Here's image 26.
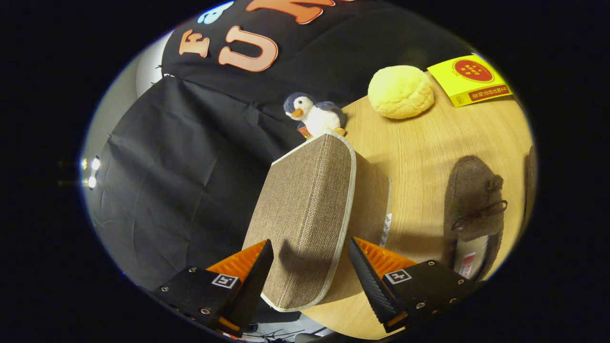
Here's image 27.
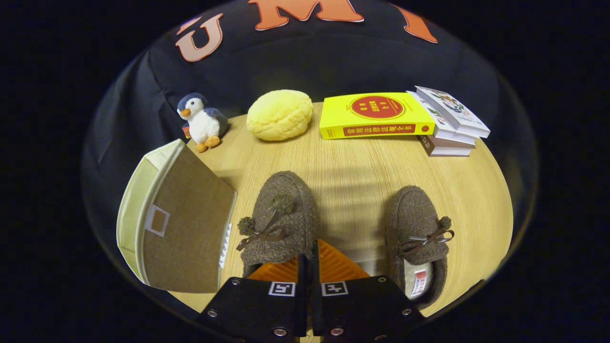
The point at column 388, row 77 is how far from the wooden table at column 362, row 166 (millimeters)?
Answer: 411 mm
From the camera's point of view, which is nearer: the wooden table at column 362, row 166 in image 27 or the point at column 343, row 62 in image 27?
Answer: the wooden table at column 362, row 166 in image 27
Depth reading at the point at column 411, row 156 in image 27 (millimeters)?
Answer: 268 mm
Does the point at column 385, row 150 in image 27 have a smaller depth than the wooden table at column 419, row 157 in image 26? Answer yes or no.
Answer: no
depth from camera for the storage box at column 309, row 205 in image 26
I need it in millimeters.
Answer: 159 mm
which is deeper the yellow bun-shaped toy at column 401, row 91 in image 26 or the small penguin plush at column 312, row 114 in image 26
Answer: the small penguin plush
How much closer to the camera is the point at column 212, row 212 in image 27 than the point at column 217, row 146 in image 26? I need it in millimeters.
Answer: 546 mm
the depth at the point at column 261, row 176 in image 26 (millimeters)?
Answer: 884 mm
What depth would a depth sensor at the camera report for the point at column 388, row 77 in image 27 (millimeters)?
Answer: 371 mm
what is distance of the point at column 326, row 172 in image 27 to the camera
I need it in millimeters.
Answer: 290 mm
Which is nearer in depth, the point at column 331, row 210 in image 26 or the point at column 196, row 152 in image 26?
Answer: the point at column 331, row 210 in image 26
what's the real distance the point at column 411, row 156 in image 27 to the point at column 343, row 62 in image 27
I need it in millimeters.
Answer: 406 mm
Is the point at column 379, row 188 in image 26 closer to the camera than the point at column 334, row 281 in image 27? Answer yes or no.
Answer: no
